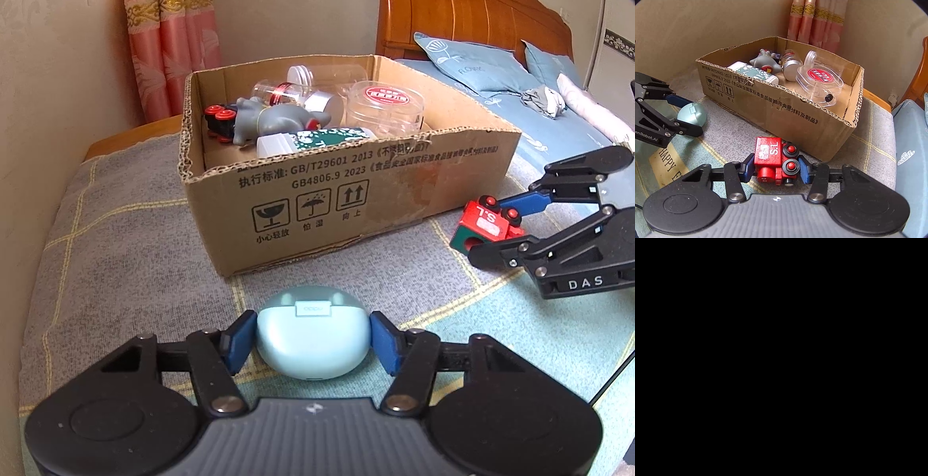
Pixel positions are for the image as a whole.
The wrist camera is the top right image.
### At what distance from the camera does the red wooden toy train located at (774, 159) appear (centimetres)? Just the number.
12.8

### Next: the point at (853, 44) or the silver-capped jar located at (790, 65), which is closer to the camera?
silver-capped jar located at (790, 65)

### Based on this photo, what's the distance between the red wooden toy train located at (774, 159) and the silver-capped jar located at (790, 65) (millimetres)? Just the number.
182

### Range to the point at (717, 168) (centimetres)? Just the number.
9.8

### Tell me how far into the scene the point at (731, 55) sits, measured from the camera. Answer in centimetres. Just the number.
24.4

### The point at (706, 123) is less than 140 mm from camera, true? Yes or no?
No

